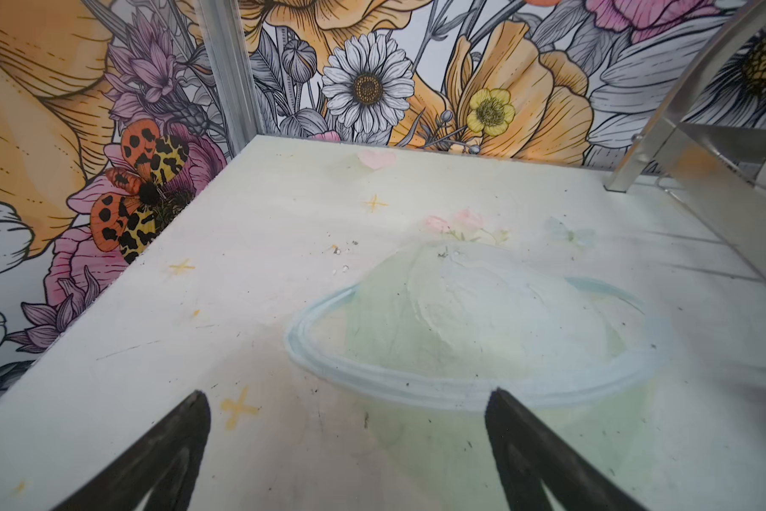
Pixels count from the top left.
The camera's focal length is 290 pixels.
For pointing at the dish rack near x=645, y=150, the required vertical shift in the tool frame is up.
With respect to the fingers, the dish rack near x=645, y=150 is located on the right.
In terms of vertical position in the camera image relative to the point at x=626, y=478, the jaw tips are further up.
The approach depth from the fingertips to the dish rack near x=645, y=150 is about 23 centimetres.
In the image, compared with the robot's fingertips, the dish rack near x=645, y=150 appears higher.
